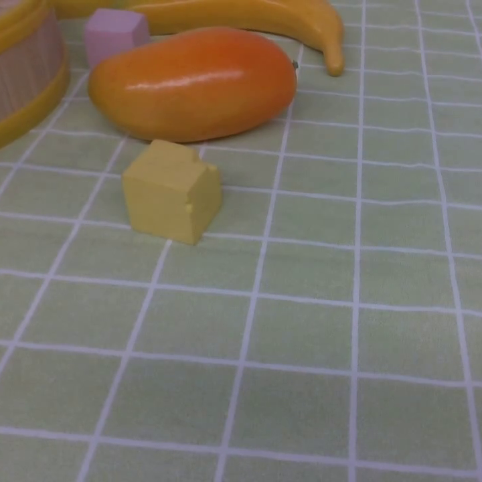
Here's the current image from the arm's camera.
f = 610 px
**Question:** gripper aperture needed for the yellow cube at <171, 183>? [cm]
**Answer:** approximately 5.4 centimetres

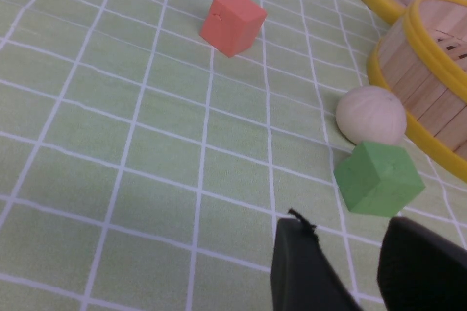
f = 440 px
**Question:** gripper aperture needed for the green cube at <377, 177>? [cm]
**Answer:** approximately 5.2 centimetres

